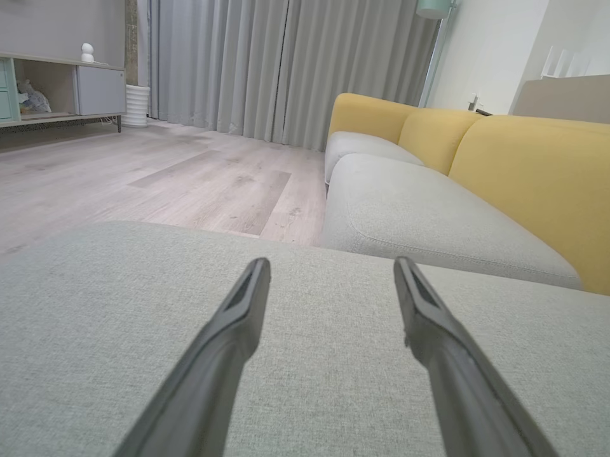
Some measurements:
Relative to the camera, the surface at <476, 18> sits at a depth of 2.3m.
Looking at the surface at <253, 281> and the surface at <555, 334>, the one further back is the surface at <555, 334>.
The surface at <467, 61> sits 2.3m from the camera.
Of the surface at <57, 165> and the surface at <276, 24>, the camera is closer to the surface at <57, 165>.
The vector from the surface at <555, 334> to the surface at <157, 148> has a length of 2.6m.
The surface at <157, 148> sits 2.4m from the camera.
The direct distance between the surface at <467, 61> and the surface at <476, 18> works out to 0.3m.
